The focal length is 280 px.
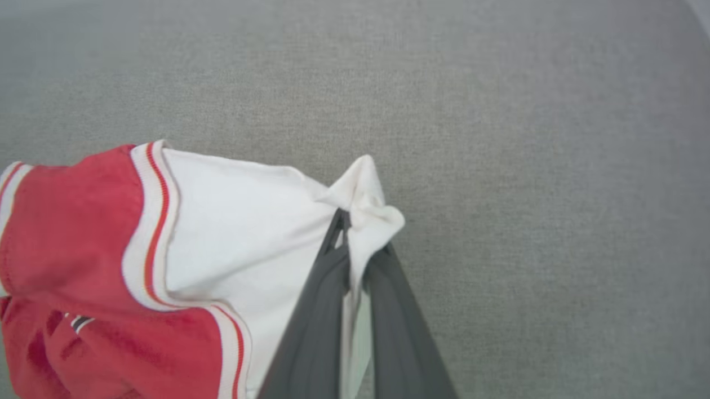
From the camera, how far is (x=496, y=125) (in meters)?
0.196

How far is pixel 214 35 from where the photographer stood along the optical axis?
0.250m

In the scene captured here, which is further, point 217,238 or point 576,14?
point 576,14

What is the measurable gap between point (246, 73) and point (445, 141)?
0.172 m

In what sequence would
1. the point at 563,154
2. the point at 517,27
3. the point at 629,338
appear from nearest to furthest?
the point at 629,338
the point at 563,154
the point at 517,27

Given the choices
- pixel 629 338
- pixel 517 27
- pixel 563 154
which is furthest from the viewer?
pixel 517 27

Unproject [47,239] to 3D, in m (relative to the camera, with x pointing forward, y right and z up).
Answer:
(0.162, -0.193, -0.025)

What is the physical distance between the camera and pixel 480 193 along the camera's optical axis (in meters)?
0.184

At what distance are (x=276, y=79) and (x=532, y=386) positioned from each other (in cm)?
27.4

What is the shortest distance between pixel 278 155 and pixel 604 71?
0.259m

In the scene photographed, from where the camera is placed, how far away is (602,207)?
0.576 feet

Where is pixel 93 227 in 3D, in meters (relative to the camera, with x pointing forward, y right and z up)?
(0.166, -0.164, -0.018)

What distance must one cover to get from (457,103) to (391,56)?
68 mm

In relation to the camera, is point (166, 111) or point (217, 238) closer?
point (217, 238)

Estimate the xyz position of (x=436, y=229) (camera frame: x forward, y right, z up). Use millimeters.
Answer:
(180, 53, -20)

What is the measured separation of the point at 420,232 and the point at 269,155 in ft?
0.396

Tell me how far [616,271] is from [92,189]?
0.336 meters

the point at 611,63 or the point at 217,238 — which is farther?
the point at 611,63

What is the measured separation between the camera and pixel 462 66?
213 millimetres

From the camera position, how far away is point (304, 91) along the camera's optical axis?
8.54 inches

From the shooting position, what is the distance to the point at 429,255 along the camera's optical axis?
0.580ft

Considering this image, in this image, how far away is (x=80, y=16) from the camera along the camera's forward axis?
298mm

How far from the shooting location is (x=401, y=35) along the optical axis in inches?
8.95
